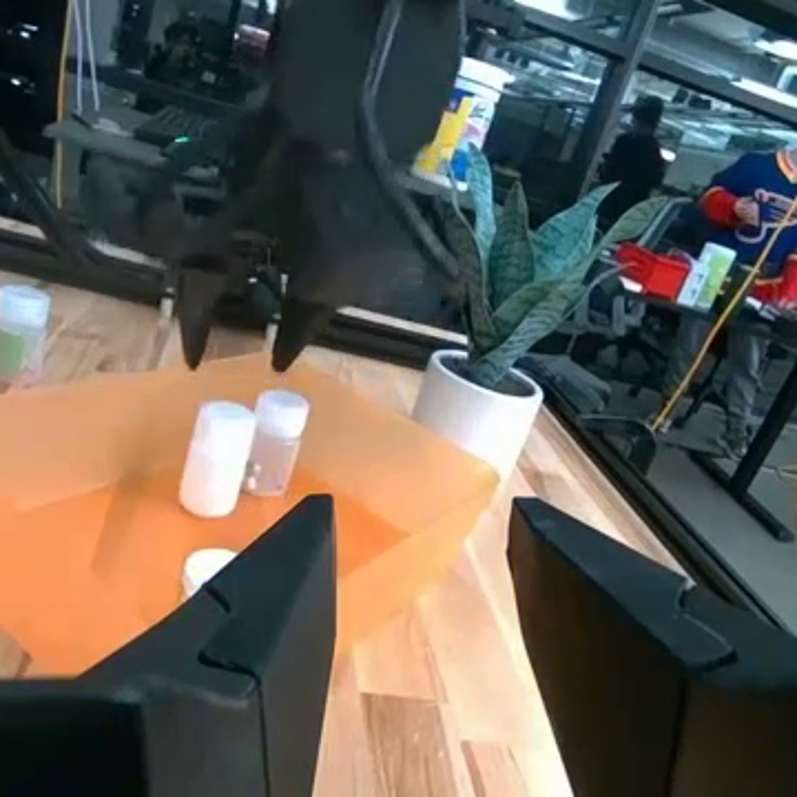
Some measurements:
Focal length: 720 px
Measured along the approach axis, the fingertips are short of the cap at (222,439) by 26.8 centimeters.
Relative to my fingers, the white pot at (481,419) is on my right.
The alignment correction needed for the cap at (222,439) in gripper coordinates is 9.0 centimeters left and 10.5 centimeters down.
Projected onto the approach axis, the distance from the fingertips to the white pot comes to 40.7 centimeters.
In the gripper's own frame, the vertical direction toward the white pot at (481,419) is down.
